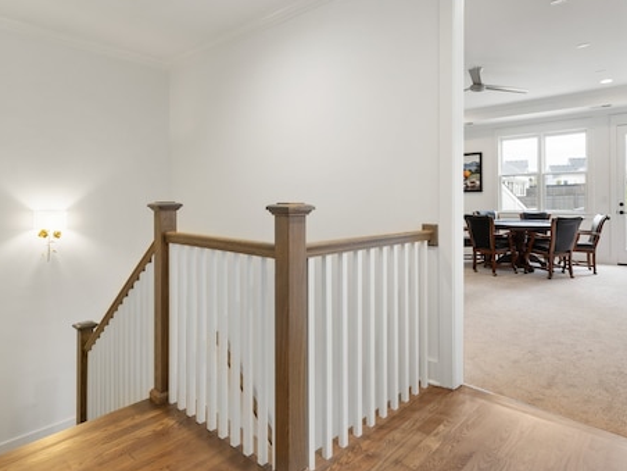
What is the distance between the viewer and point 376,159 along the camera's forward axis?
262cm

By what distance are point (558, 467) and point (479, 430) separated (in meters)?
0.36

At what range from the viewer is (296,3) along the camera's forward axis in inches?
122

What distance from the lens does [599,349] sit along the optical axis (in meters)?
2.86

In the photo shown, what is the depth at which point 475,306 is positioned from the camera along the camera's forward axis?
13.6 feet

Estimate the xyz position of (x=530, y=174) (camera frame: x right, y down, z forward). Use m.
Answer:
(4.14, -1.16, 7.08)

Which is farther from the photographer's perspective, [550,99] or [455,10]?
[550,99]

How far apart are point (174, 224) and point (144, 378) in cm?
99

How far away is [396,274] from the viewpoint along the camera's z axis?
6.68ft

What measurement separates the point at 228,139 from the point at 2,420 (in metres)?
3.12

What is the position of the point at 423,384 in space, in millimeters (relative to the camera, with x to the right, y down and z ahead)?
(646, 852, 2282)

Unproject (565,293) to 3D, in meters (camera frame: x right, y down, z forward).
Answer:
(3.06, 0.71, 4.54)

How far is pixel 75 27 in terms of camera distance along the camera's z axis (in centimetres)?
386

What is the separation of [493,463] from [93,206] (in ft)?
13.9

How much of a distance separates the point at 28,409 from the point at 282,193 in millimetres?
3036

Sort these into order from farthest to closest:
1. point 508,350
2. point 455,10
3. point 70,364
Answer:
point 70,364, point 508,350, point 455,10

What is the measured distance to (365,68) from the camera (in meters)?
2.66

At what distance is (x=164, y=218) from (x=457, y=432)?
1855 millimetres

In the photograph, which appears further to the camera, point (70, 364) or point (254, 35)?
point (70, 364)

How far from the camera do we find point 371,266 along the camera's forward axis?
1.91 m

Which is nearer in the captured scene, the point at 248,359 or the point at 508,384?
the point at 248,359

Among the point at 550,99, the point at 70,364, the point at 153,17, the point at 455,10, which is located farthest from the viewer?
the point at 550,99

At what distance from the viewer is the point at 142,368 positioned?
104 inches
